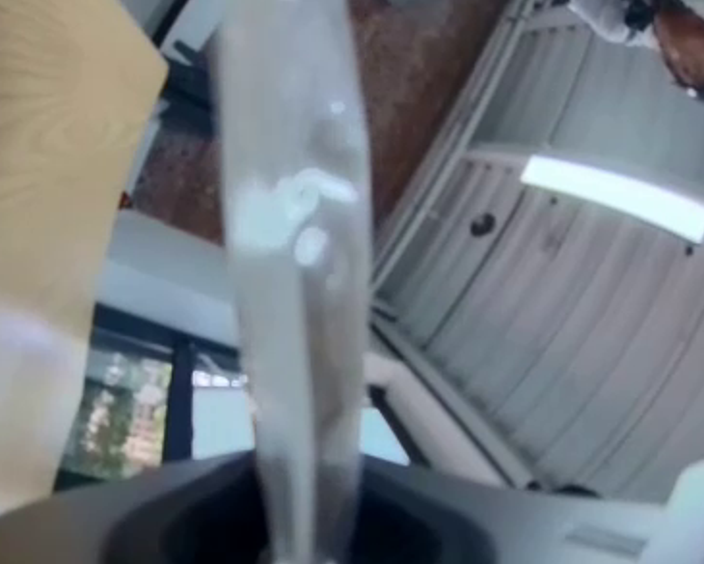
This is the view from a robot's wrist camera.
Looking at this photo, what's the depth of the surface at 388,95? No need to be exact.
240 cm.
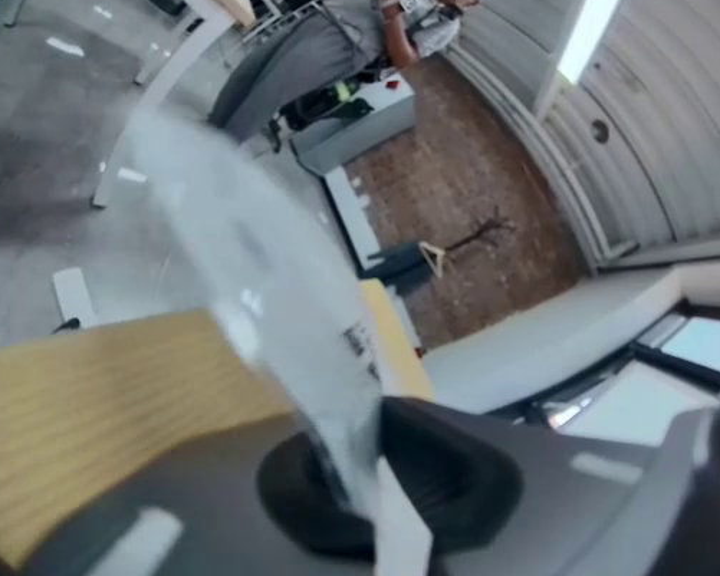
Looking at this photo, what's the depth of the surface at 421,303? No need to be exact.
232 cm.
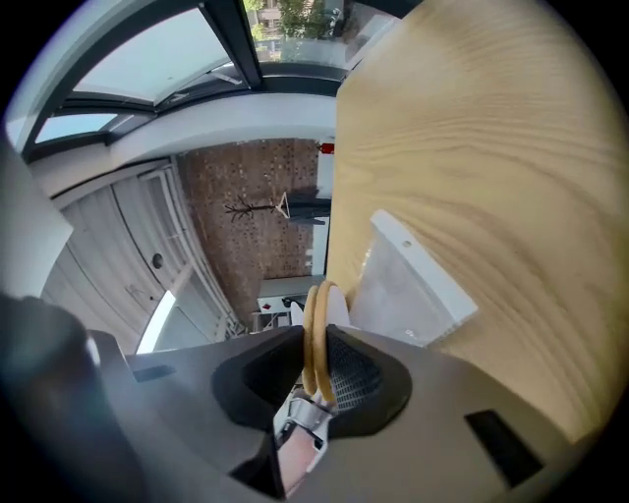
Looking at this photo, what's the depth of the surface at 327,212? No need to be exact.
222 cm.
